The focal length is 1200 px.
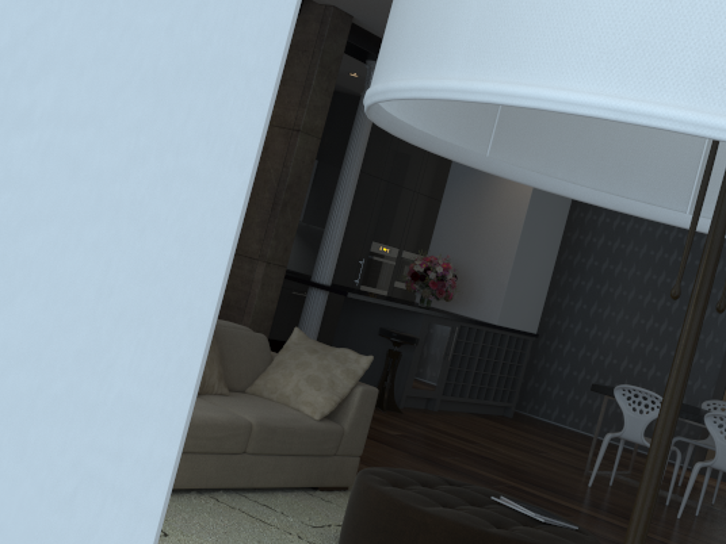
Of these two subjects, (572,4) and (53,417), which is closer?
(53,417)

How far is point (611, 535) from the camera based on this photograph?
738cm

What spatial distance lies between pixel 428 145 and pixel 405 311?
981 cm

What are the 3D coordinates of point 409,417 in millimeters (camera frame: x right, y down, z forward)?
(403, 1268, 10533)

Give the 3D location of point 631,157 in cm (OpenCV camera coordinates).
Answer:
(33, -14, 148)

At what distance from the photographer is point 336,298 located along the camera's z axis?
45.1 ft

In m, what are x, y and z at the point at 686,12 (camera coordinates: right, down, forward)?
(0.22, -0.17, 0.82)

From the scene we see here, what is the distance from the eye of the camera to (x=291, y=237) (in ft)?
29.8

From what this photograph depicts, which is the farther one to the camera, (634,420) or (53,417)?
(634,420)

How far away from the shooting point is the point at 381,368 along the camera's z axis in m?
11.2

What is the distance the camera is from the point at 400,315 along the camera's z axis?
36.6 ft

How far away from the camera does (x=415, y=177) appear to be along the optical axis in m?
14.5

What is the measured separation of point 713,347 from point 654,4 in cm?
1247

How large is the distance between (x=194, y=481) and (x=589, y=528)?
10.0 ft

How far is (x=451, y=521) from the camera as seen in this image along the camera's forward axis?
4595mm

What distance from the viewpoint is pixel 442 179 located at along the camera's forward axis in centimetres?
1503

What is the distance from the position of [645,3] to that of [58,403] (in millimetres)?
674

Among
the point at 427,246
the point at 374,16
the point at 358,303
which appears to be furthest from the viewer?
the point at 427,246

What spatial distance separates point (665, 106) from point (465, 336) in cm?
1100

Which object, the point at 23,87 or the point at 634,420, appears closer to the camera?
the point at 23,87

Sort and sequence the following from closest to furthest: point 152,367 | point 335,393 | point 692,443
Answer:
point 152,367 < point 335,393 < point 692,443

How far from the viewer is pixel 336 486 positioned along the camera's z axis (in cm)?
626

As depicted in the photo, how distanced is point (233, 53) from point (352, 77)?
477 inches
